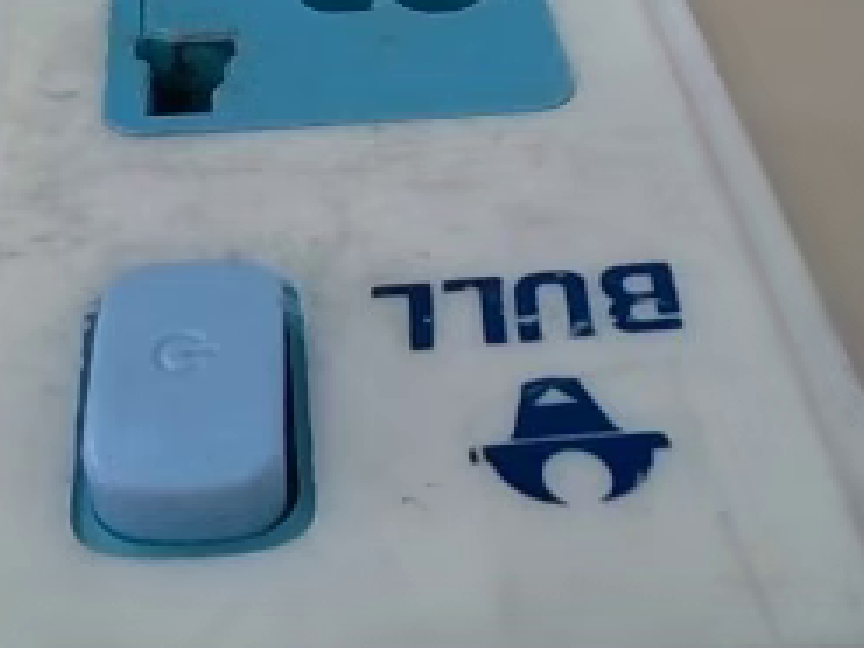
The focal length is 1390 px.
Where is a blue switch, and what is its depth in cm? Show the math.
Location: (187, 446)
Endpoints: (85, 404), (288, 404)
Span in the image = 288 - 85 = 203 px
Real span ≈ 1.1 cm
Distance = focal length · real span / span in the image = 1390 · 1.1 / 203 = 7.5 cm
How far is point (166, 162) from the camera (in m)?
0.09
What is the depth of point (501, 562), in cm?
6.9
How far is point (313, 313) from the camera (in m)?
0.08
